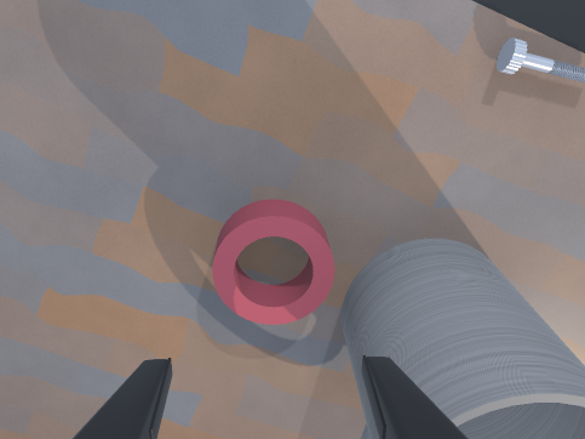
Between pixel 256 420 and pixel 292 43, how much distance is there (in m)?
0.180

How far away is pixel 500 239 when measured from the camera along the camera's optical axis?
0.764 feet

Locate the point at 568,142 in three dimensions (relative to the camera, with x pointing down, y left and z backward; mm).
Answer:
(-31, -110, -218)

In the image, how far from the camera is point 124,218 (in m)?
0.219

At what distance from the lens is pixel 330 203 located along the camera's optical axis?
0.222 metres

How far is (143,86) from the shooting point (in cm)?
20.0

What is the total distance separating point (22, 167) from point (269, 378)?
0.480 ft

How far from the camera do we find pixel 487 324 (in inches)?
6.65

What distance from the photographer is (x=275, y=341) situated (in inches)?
9.70

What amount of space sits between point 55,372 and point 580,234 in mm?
248

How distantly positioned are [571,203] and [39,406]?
264 mm

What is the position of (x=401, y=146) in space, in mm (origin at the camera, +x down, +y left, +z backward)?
(-29, -43, -215)

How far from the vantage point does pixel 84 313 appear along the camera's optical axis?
0.235m

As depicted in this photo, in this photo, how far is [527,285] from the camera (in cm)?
24.2
